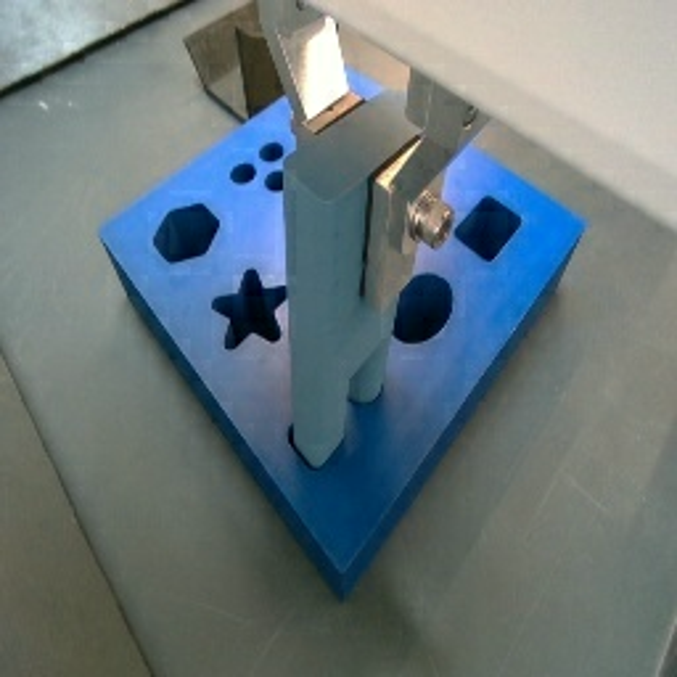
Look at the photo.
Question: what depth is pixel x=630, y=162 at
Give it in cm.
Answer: about 6.3 cm

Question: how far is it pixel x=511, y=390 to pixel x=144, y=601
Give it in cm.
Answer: about 24.5 cm

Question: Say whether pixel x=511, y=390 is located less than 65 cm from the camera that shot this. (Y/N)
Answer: Y

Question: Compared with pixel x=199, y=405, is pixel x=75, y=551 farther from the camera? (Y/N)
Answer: N

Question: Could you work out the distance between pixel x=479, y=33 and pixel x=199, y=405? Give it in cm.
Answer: about 24.6 cm

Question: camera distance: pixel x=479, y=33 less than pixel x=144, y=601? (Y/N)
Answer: Y

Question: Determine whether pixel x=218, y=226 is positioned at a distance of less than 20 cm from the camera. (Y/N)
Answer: N

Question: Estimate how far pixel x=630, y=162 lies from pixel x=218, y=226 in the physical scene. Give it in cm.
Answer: about 26.3 cm

